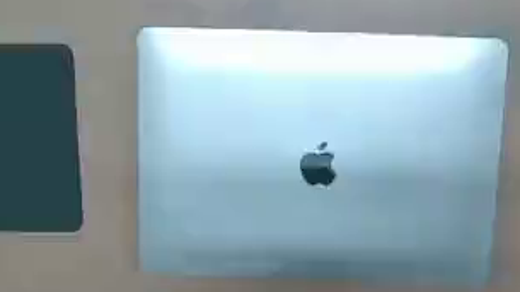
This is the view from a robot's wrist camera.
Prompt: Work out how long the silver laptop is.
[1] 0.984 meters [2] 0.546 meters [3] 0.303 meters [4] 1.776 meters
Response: [3] 0.303 meters

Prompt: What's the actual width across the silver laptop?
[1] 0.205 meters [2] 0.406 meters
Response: [1] 0.205 meters

